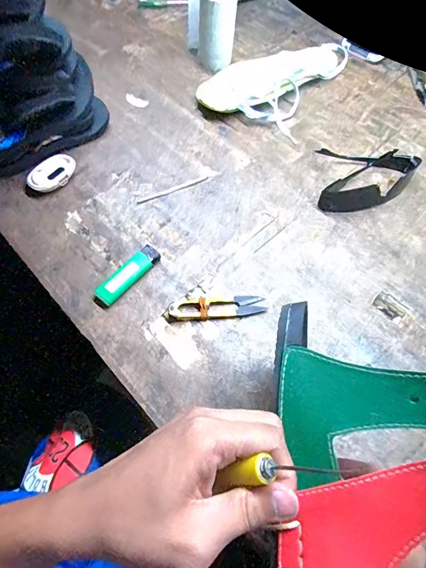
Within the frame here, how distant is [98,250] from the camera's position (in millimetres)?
407

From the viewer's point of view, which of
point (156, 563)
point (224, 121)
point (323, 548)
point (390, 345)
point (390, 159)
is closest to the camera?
point (156, 563)

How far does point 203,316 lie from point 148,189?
0.622ft

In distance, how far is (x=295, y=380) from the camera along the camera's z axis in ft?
0.797

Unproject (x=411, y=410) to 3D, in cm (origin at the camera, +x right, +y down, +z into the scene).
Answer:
(11.1, 7.0, 20.4)

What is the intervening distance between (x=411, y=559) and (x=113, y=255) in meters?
0.356

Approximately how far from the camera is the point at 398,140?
51.3cm

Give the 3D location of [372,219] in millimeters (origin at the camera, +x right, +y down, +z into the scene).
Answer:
(195, -79, 443)

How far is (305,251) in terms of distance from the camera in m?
0.419

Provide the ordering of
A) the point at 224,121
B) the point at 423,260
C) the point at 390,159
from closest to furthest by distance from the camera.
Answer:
the point at 423,260, the point at 390,159, the point at 224,121

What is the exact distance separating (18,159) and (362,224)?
0.429 meters

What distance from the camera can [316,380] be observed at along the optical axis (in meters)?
0.237

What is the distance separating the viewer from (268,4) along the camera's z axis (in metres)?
0.674

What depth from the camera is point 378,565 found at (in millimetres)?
200

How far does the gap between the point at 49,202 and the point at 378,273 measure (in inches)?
15.70

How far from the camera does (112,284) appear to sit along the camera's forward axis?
14.80 inches

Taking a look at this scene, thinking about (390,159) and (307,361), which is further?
(390,159)

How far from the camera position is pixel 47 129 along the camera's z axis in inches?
16.85

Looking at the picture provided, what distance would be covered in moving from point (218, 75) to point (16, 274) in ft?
1.676

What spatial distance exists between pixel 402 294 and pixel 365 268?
4.6cm

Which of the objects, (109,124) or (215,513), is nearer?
(215,513)

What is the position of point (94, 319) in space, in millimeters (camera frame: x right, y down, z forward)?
(-123, 37, 368)
